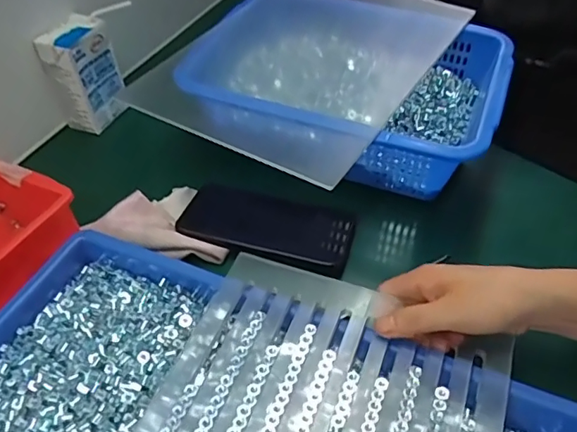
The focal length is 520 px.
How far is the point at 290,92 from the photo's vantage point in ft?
1.785

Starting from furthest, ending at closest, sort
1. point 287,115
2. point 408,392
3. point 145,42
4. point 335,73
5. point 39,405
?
point 145,42, point 335,73, point 287,115, point 39,405, point 408,392

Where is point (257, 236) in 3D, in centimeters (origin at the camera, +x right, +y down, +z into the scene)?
(-3.3, 2.2, 57.3)

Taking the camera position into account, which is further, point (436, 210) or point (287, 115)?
point (436, 210)

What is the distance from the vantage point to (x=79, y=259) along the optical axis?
1.470ft

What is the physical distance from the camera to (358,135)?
0.451m

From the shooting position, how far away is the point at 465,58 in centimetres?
59.3

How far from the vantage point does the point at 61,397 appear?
0.378 metres

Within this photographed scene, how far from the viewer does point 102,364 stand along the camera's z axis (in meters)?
0.391

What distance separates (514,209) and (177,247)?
35.9cm

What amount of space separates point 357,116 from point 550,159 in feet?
2.963

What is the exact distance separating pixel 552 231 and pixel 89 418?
49.9 cm

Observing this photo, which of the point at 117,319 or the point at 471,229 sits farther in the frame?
the point at 471,229

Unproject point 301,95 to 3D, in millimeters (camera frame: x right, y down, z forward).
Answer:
(13, -123, 541)

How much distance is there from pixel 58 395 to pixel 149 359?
6.7 centimetres

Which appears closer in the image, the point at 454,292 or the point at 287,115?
the point at 454,292

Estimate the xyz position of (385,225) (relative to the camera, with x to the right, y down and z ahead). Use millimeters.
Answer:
(103, 10, 548)

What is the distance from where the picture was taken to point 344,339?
0.374m

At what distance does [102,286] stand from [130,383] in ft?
0.294

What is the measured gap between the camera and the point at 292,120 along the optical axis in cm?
47.3

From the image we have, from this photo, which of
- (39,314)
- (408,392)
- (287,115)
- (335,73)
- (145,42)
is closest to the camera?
(408,392)

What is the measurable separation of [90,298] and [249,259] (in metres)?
0.132

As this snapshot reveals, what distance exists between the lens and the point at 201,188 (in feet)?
1.791
